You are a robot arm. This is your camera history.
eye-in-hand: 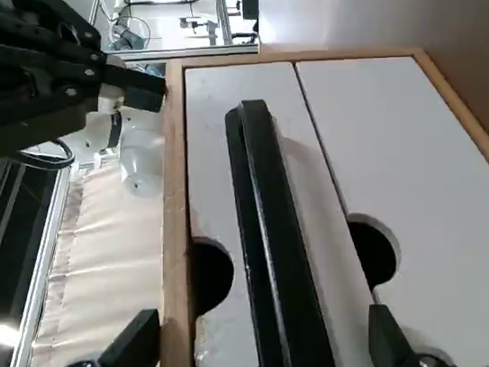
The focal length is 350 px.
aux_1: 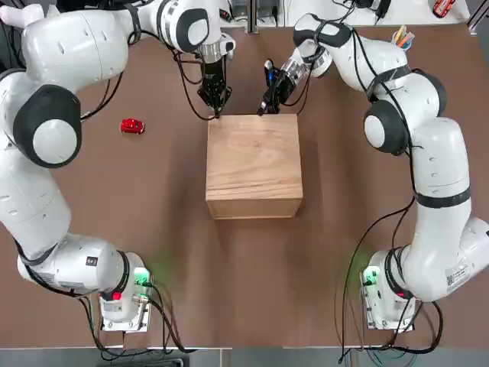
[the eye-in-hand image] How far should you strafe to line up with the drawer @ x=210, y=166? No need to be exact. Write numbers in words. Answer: Left: four centimetres.
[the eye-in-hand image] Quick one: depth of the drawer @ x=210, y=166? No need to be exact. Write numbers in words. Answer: Twenty centimetres.
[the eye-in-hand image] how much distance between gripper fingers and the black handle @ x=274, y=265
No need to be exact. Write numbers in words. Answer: Three centimetres.
